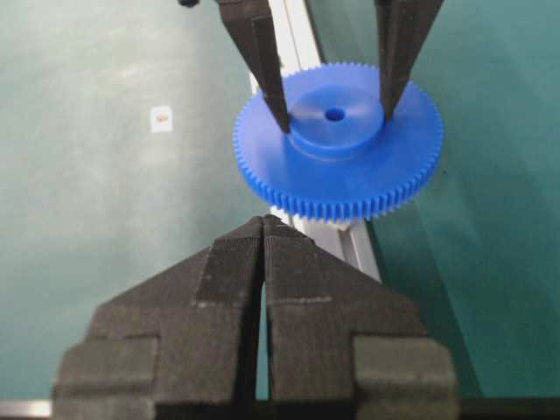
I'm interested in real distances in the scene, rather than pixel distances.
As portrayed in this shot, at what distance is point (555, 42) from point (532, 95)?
3.01 inches

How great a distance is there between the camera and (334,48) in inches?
20.35

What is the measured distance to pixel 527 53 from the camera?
492 millimetres

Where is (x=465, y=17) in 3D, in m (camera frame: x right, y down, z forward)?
(0.177, -0.188, 0.531)

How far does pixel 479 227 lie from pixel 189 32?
334 mm

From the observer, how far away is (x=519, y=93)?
0.463 m

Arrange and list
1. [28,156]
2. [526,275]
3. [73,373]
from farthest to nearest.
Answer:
[28,156] → [526,275] → [73,373]

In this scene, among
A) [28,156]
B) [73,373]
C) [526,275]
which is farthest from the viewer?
[28,156]

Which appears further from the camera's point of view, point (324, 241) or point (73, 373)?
point (324, 241)

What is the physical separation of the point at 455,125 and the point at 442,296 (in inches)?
6.12

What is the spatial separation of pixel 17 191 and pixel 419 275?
0.310 meters

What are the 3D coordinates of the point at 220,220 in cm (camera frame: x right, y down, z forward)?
(-4.0, 0.2, 41.0)

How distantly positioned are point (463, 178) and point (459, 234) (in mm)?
51

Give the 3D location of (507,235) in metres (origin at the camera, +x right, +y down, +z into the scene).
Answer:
(0.155, 0.012, 0.381)

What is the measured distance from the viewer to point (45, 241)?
1.354ft

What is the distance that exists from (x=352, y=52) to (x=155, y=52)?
0.185 meters

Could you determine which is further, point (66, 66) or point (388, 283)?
point (66, 66)

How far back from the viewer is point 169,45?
21.39 inches

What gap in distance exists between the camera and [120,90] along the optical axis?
50.9cm

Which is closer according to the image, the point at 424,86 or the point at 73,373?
the point at 73,373

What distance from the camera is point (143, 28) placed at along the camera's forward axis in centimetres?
56.4

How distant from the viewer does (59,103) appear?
1.657 feet

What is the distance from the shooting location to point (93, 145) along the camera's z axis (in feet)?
1.537
